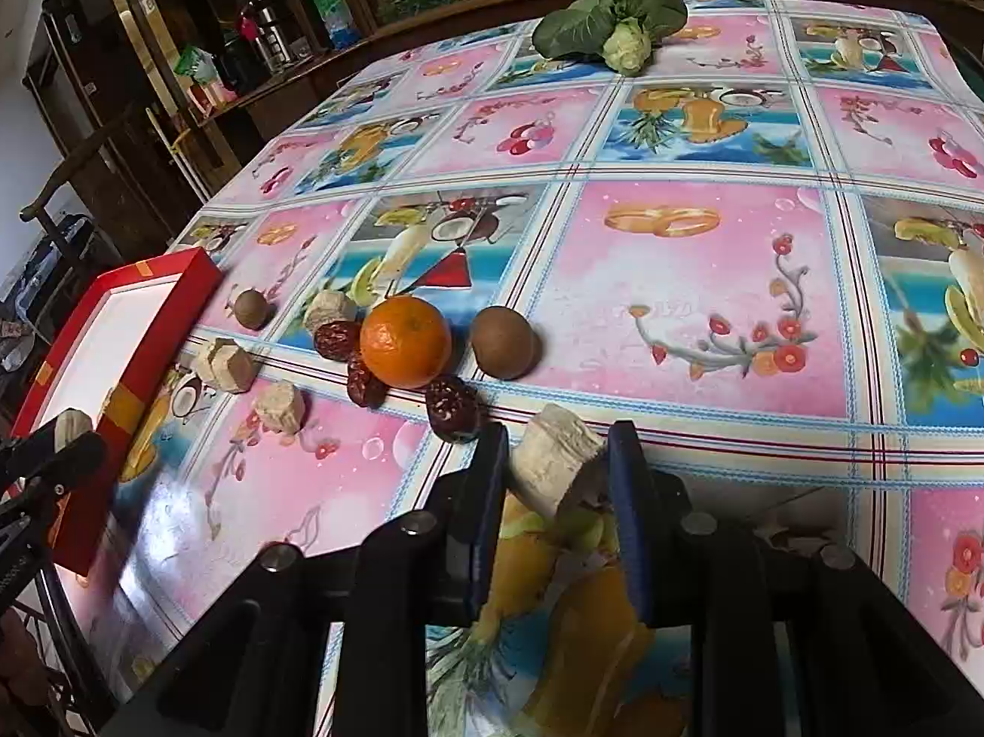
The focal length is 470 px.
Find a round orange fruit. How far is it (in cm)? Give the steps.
Position in the image: (406, 335)
Endpoints: (370, 369), (440, 313)
Span in pixels = sqrt((440 - 370)^2 + (369 - 313)^2) = 90 px
True span: about 3.3 cm
Distance from the camera = focal length * true span / span in pixels = 470 * 3.3 / 90 = 17.2 cm
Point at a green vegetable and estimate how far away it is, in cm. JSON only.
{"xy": [616, 22], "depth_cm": 32.6}
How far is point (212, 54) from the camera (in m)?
1.374
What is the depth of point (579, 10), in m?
0.354
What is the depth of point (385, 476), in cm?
15.3
